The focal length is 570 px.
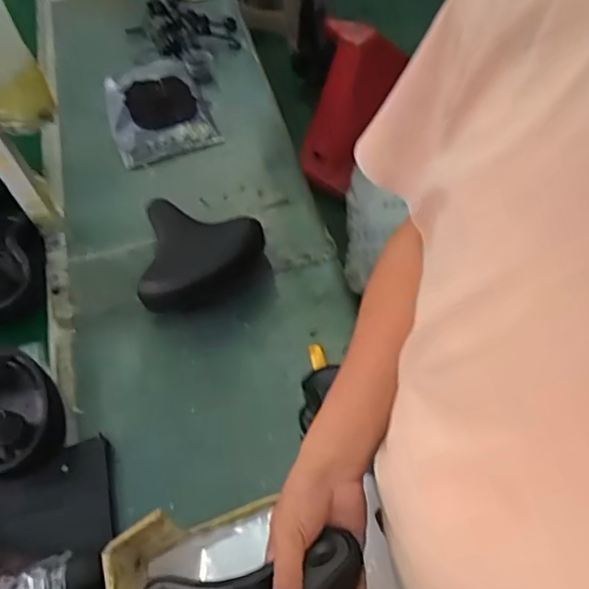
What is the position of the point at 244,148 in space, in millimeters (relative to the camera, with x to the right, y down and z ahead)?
(-104, -306, 1201)

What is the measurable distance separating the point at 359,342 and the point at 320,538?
17.7cm

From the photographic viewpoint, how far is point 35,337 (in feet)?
3.442

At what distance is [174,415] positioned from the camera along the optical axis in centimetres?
89.0

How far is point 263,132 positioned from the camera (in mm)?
1215

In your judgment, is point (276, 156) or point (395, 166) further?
point (276, 156)

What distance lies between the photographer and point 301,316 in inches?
38.45

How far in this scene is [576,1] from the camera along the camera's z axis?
0.762 ft

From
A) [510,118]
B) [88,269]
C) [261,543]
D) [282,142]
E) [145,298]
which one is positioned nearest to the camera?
[510,118]

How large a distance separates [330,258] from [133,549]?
581 mm

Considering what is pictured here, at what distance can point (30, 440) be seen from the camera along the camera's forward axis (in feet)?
2.773

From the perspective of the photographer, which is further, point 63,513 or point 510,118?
point 63,513

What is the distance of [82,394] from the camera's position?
0.935m

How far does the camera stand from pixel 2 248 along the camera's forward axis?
3.515 ft

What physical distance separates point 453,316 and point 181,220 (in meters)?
0.779

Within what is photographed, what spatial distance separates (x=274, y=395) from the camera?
911mm

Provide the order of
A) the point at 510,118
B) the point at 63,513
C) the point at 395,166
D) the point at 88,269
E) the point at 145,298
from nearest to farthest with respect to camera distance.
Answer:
the point at 510,118
the point at 395,166
the point at 63,513
the point at 145,298
the point at 88,269

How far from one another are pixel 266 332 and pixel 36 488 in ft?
1.380

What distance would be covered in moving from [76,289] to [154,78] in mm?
548

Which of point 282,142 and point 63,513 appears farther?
point 282,142

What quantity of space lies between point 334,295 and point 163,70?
71.4cm

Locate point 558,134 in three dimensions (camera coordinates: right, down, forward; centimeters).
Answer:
(10.8, -6.5, 23.3)

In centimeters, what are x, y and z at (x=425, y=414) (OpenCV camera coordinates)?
(7.9, 7.2, 34.3)
